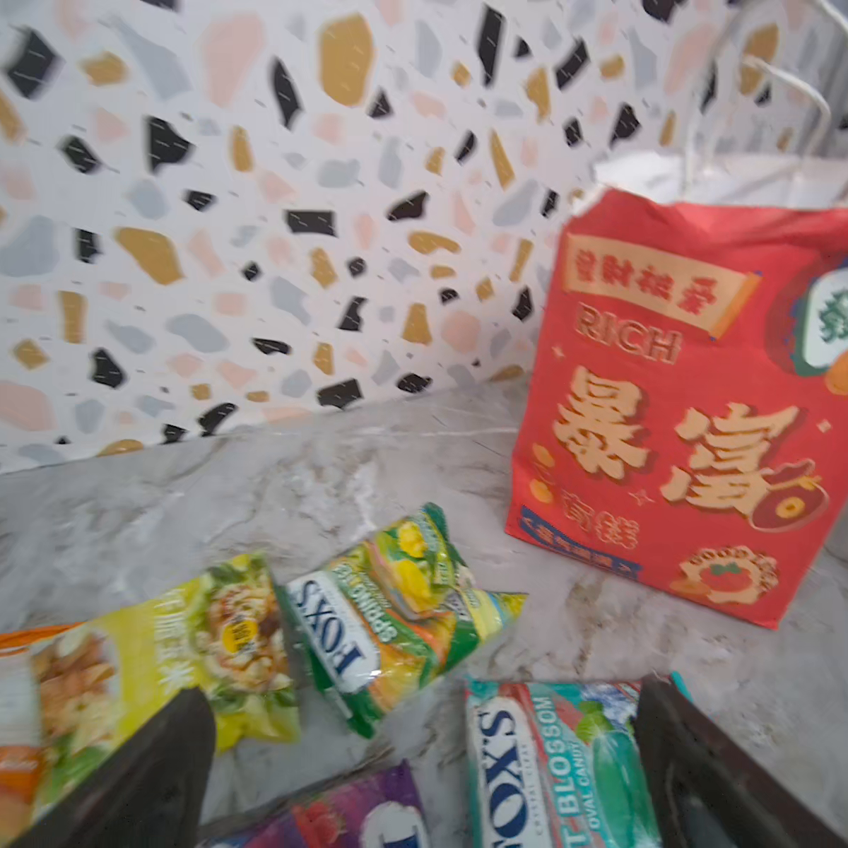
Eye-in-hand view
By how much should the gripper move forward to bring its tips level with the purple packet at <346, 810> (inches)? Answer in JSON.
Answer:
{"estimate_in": 3.0}
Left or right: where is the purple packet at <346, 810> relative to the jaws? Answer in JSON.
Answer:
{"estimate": "left"}
